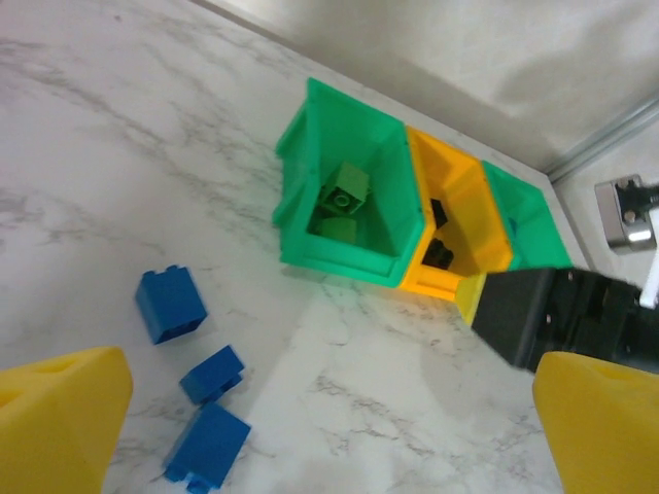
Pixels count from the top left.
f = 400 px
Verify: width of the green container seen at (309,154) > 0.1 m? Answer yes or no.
yes

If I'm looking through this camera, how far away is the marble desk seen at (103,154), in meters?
Around 0.324 m.

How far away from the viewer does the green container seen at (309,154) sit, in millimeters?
About 335 mm from the camera.

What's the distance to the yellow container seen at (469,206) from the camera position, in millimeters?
The yellow container seen at (469,206) sits about 483 mm away.

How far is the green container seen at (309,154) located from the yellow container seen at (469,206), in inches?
It's about 9.4 in.

